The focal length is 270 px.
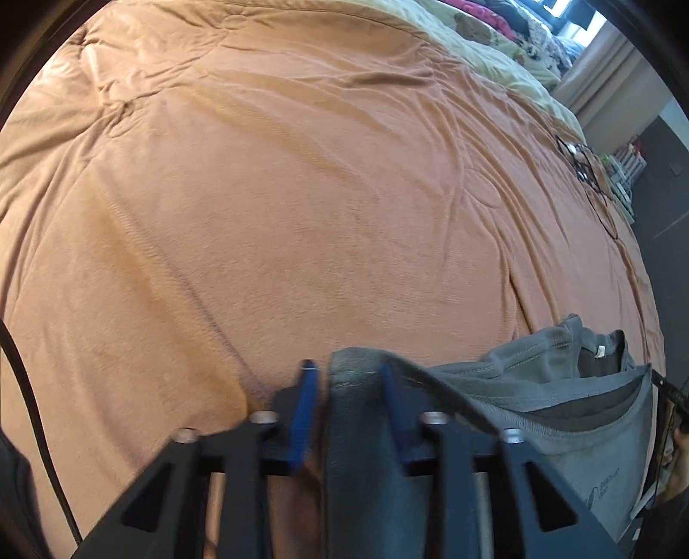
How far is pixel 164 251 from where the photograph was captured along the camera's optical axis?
12.6 cm

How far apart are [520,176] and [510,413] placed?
11.58 inches

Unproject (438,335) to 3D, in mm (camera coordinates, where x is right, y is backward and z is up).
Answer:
(56, -151, -23)

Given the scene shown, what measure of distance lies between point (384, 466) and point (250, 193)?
0.175 meters

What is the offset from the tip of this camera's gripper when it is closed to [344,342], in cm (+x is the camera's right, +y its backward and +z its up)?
(0.0, -0.4, 1.1)

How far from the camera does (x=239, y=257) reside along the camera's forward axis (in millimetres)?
137

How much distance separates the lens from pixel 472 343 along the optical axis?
6.10 inches

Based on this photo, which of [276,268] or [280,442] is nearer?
[280,442]

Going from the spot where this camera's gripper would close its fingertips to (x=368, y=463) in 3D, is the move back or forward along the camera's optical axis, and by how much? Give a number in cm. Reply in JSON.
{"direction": "back", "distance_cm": 2.7}

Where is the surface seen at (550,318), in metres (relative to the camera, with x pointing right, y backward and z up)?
(0.185, -0.185, -0.020)

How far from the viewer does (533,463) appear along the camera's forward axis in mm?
49

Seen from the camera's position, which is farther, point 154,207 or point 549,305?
point 549,305

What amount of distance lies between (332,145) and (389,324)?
0.151m

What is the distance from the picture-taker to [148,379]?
0.099 meters

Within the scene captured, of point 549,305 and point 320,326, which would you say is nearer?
point 320,326

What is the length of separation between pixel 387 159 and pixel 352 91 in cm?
12.8

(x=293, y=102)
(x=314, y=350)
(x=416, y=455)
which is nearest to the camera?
(x=416, y=455)

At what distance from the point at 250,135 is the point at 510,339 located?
10.08 inches

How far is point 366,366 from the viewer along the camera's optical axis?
129 millimetres

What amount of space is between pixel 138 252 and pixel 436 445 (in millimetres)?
173

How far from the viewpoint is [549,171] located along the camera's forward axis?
31.1cm

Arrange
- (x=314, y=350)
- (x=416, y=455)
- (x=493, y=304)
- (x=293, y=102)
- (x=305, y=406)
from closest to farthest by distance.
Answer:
(x=416, y=455)
(x=305, y=406)
(x=314, y=350)
(x=493, y=304)
(x=293, y=102)

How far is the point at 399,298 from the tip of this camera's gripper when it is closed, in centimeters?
5.2

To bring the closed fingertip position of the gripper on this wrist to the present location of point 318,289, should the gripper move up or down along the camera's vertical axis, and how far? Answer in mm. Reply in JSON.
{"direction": "up", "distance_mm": 39}

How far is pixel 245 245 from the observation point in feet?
0.462

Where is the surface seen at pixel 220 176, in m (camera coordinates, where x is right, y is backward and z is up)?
(-0.086, -0.155, 0.083)

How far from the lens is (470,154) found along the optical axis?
0.243m
